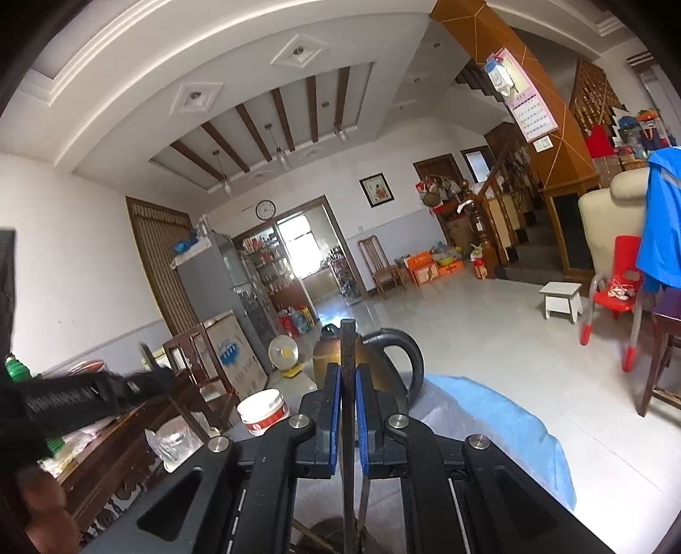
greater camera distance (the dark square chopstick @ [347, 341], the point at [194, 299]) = The point at [194, 299]
